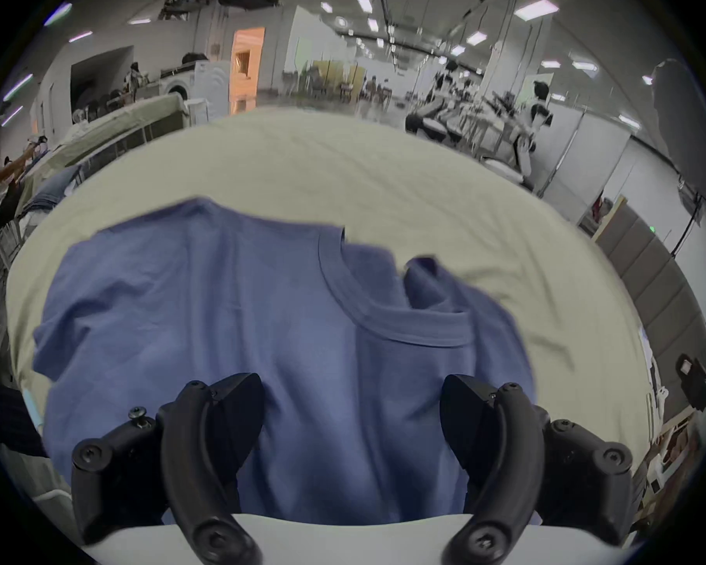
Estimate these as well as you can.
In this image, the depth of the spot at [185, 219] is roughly 0.180 m.
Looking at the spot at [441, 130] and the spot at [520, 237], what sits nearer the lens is the spot at [520, 237].
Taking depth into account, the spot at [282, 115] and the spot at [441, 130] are 3.386 m apart.
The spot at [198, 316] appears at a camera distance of 0.130 m.
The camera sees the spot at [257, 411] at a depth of 0.101 m.
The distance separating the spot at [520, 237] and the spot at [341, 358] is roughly 0.402 m.
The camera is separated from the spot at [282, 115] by 0.599 m.
